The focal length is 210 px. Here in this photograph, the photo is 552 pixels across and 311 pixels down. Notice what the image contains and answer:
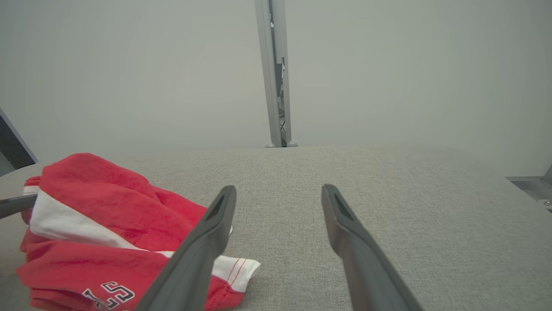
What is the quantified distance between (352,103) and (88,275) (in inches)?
27.29

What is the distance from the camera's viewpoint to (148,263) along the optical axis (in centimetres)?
16.7

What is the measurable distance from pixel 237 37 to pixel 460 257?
0.66m

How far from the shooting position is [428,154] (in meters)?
0.37

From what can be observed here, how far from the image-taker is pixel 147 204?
0.676ft

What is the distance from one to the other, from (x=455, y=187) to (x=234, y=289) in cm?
31.0

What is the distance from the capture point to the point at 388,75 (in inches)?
23.78

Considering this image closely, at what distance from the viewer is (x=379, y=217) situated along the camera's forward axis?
0.791 feet

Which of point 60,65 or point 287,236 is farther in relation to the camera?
point 60,65

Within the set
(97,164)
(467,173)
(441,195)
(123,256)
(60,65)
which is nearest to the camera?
(123,256)

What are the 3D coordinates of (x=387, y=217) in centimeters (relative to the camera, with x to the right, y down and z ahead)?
(12.9, 5.2, 24.2)

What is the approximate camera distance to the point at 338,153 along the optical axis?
390 millimetres

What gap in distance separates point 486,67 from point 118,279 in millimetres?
900

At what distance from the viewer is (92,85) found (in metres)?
0.67

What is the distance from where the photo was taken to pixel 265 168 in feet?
1.16

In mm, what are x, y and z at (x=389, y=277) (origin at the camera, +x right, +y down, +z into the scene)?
(33, 31, 61)

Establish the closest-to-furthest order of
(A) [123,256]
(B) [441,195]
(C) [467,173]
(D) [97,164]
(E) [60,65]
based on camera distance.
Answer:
(A) [123,256]
(D) [97,164]
(B) [441,195]
(C) [467,173]
(E) [60,65]

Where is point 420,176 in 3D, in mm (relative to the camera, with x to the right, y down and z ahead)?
(213, 8, 309)

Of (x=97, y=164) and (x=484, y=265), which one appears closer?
(x=484, y=265)

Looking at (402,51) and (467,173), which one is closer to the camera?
(467,173)

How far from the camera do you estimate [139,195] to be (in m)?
0.21

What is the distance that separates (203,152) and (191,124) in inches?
12.91

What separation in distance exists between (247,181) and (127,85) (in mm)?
620
